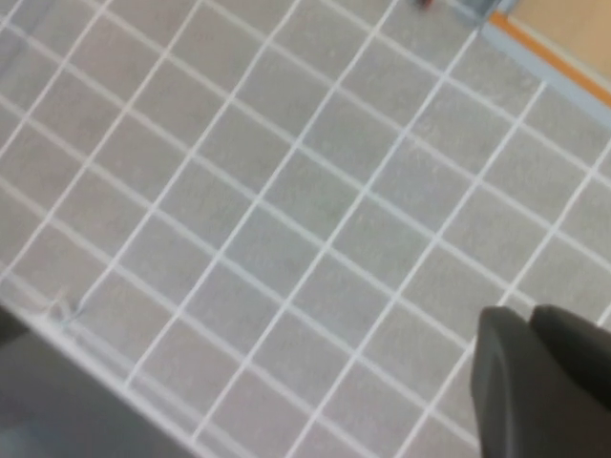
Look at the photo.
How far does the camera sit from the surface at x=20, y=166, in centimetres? 34.8 centimetres
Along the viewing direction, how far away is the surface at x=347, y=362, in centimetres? 32.2 centimetres
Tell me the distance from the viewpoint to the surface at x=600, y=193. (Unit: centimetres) 31.8 centimetres
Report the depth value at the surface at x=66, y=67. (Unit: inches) 13.8 inches
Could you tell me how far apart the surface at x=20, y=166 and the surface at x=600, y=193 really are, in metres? 0.333 metres
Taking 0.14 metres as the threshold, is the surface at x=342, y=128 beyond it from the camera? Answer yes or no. Yes
